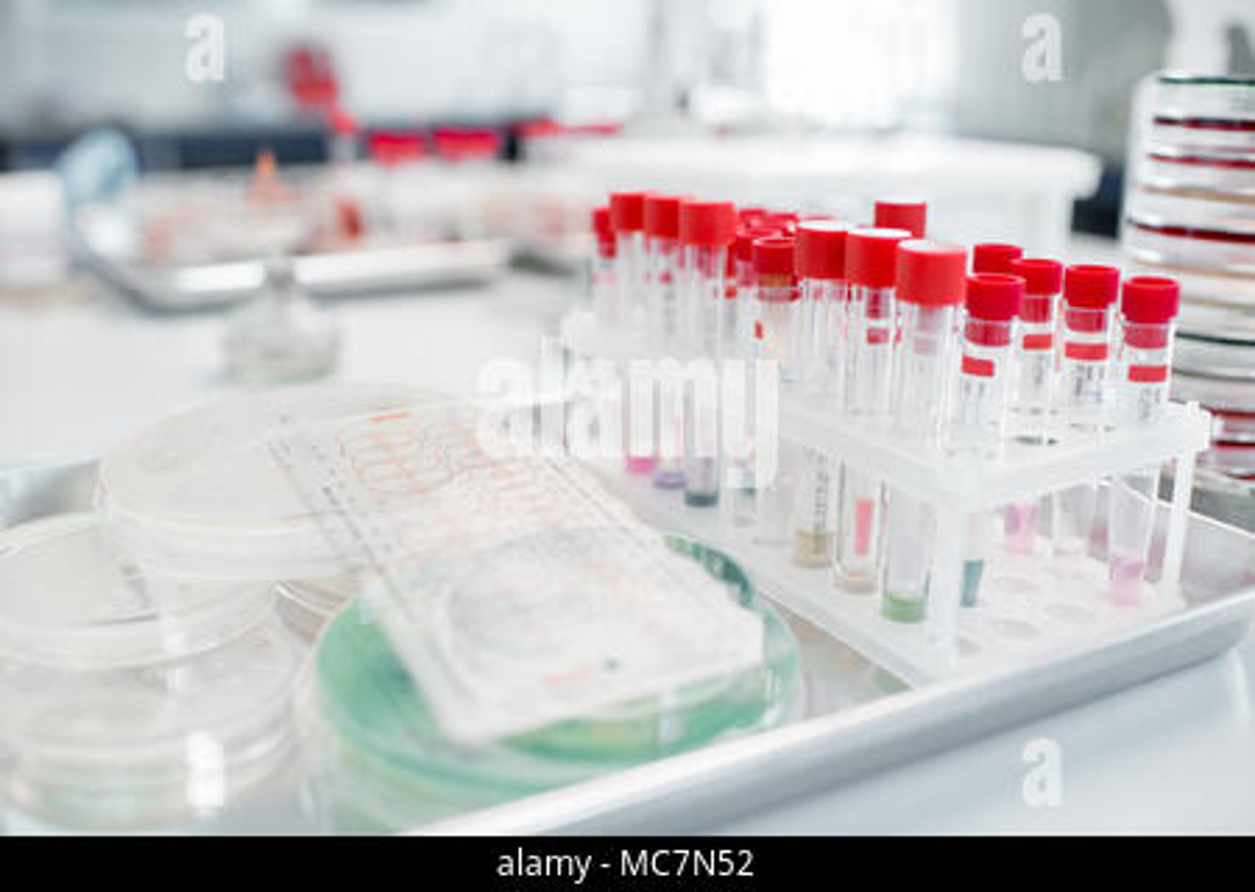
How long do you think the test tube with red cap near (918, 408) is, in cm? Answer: About 8.7 centimeters.
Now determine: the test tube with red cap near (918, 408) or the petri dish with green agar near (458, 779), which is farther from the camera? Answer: The test tube with red cap.
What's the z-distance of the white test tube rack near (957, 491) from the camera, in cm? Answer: About 39.8 centimeters.
